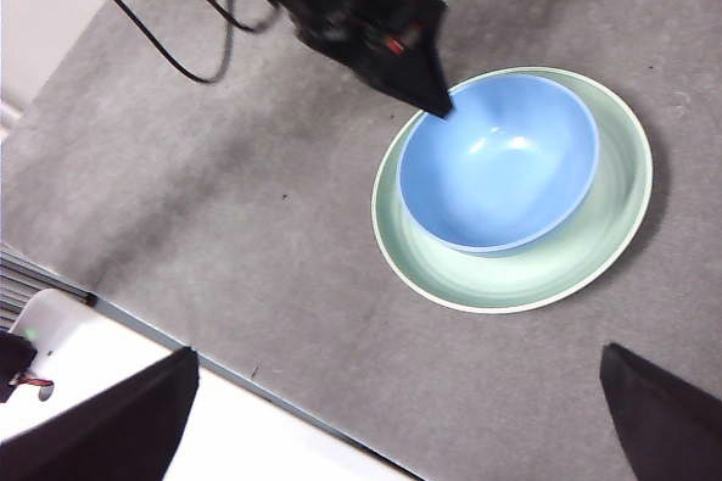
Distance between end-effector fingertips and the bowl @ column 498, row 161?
Estimated at 332 millimeters.
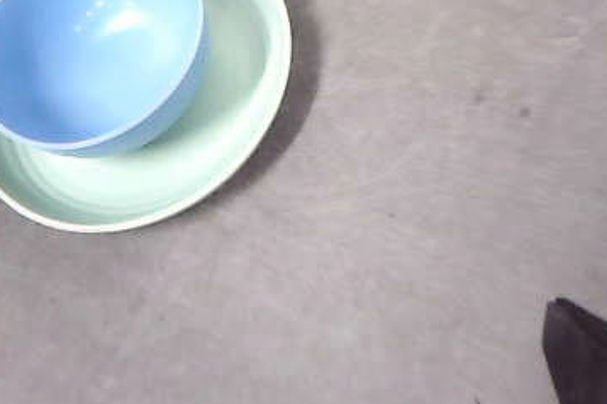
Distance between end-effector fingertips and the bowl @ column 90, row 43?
Estimated at 378 millimeters.
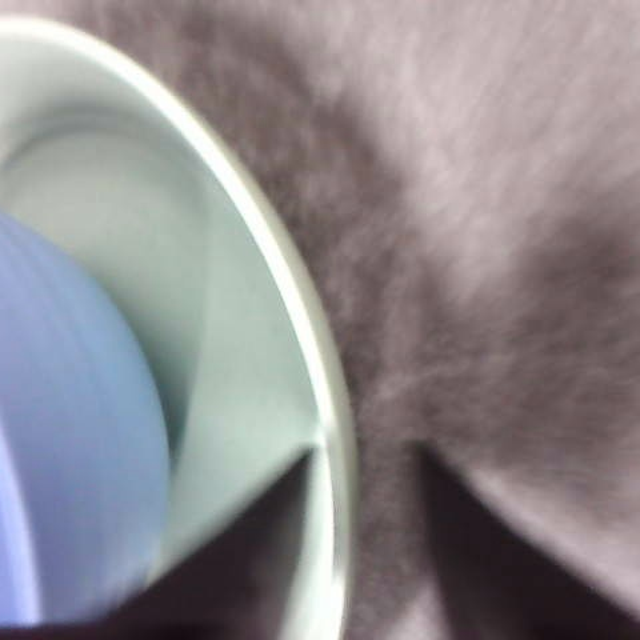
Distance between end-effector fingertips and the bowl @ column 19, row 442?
Estimated at 63 millimeters.
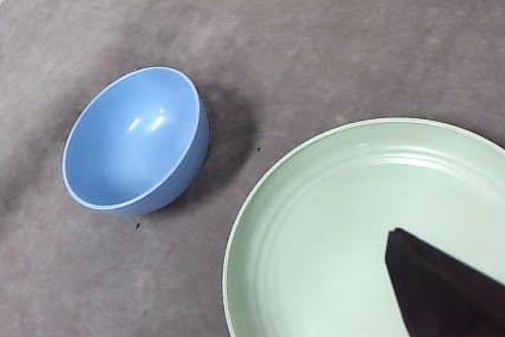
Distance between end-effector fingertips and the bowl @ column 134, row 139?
Estimated at 384 millimeters.
